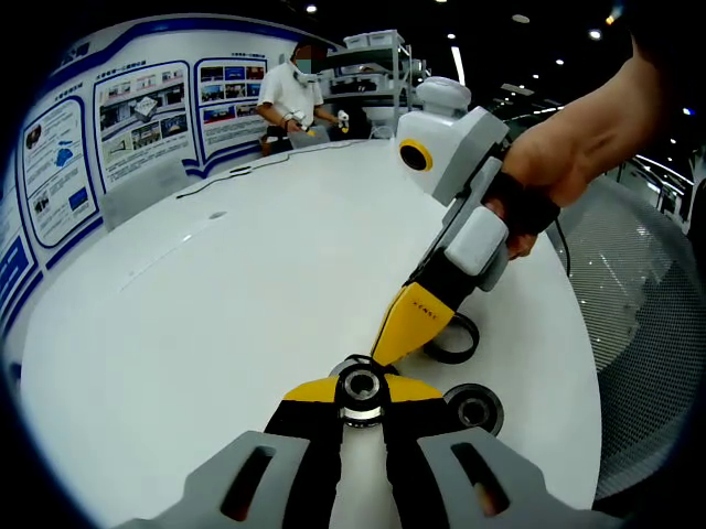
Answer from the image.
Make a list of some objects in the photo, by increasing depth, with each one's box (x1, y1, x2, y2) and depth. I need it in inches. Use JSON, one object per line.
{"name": "black ring", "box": [443, 384, 504, 436], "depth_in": 3.8}
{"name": "black ring", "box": [335, 364, 389, 411], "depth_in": 4.5}
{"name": "black ring", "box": [422, 313, 480, 365], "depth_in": 6.1}
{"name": "white storage bin", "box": [356, 74, 388, 90], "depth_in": 72.0}
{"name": "white storage bin", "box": [330, 76, 357, 95], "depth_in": 77.1}
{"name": "white storage bin", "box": [363, 107, 407, 139], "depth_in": 84.1}

